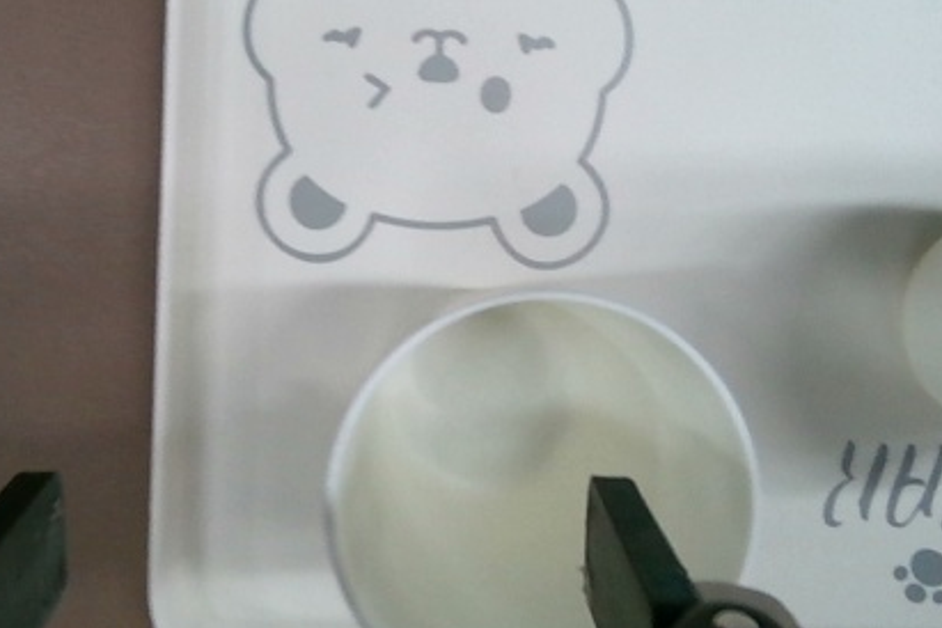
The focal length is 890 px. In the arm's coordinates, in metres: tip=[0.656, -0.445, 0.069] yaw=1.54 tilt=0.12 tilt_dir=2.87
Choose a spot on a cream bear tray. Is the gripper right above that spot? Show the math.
Cream bear tray: at (691, 99)
Going straight down, the gripper lands at: (325, 524)
Error right in the picture ≈ 0.096 m
Error up in the picture ≈ 0.087 m
Picture right, in the arm's axes = (cos(yaw), sin(yaw)) = (cos(1.54), sin(1.54)) = (0.031, 1.000)
Picture up, in the arm's axes = (-sin(yaw), cos(yaw)) = (-1.000, 0.031)
Move = error right * picture right + error up * picture up = 0.096 * (0.031, 1.000) + 0.087 * (-1.000, 0.031) = (-0.084, 0.099) m
Target = tip + move = (0.656, -0.445) + (-0.084, 0.099) = (0.572, -0.346) m
Length of the move = sqrt((-0.084)^2 + 0.099^2) = 0.130 m
Lined up (within 0.02 m)? 0.130 >= 0.02, so no
